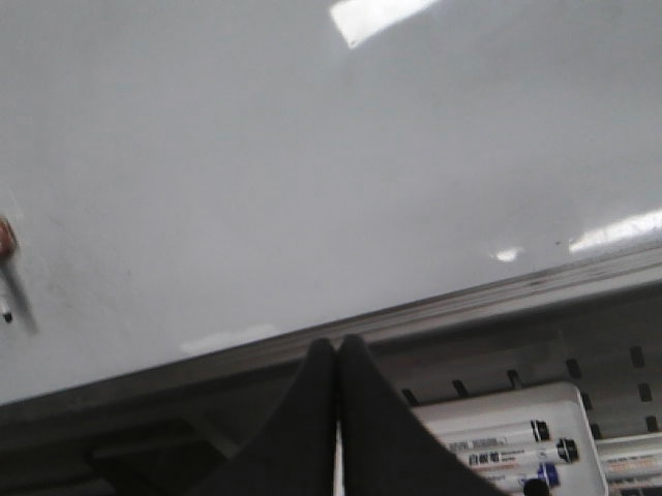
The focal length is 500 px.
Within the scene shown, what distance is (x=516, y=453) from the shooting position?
35.5cm

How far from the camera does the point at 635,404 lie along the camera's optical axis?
377 millimetres

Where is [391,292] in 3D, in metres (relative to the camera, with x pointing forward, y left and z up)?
(0.285, -0.032, -0.031)

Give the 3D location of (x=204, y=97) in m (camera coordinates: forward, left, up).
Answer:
(0.331, 0.085, 0.091)

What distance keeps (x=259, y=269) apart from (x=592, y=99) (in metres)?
0.204

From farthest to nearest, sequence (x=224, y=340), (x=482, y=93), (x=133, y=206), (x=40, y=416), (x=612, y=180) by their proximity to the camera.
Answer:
(x=40, y=416), (x=133, y=206), (x=224, y=340), (x=482, y=93), (x=612, y=180)

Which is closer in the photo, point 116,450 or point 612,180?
point 612,180

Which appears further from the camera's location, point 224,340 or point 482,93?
point 224,340

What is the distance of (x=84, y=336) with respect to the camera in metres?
0.372

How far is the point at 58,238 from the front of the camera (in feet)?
1.247

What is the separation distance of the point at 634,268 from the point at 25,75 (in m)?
0.431

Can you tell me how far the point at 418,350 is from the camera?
0.301m

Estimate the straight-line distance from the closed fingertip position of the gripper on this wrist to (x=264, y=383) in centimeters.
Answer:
23.1

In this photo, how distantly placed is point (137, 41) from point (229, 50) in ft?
0.250

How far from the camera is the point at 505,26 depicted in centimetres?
26.1

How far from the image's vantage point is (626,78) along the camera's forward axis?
0.787ft

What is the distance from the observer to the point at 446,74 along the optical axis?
0.272 metres

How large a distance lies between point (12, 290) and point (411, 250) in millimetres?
318

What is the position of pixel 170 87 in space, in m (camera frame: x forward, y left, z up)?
(0.341, 0.111, 0.101)

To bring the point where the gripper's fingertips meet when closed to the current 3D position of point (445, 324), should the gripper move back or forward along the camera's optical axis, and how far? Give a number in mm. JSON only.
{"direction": "forward", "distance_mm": 153}

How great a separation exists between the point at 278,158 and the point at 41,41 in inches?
8.88

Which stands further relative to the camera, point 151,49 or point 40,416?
point 40,416

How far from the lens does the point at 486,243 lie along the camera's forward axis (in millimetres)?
265

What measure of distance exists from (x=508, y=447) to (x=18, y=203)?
409mm

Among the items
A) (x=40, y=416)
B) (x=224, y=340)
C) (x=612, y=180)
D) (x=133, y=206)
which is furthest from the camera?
(x=40, y=416)

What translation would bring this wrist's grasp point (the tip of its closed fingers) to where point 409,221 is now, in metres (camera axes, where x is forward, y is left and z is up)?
(0.163, -0.040, 0.041)

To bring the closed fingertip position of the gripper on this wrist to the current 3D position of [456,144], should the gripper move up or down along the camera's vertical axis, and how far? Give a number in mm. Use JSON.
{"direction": "up", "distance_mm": 81}
